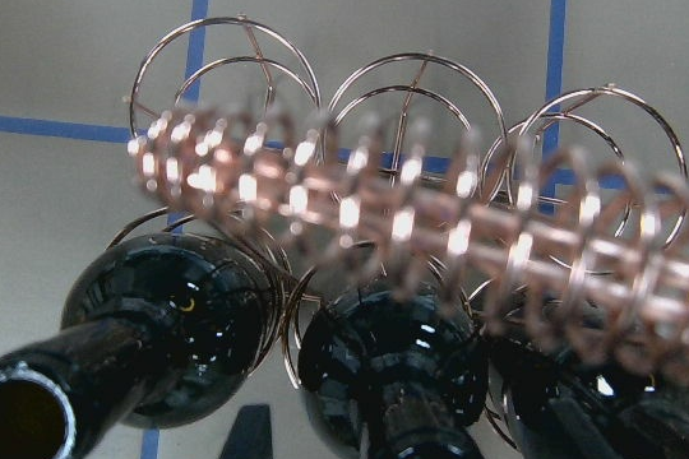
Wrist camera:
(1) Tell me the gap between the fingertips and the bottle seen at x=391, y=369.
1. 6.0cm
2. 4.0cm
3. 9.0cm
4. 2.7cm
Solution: 4. 2.7cm
